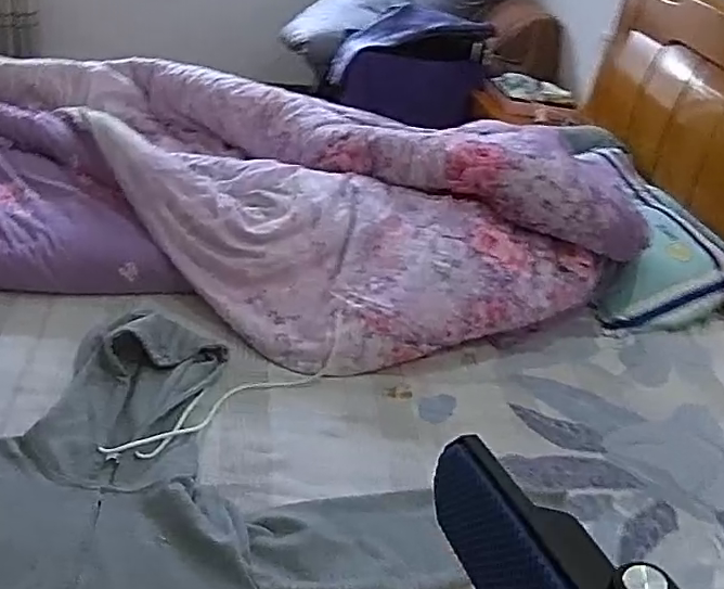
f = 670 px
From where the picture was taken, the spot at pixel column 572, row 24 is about 2412 millimeters away.
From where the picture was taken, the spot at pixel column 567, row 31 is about 2464 millimeters away.
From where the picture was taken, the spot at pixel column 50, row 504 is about 728 millimeters away.
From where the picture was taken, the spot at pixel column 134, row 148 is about 1166 millimeters away.
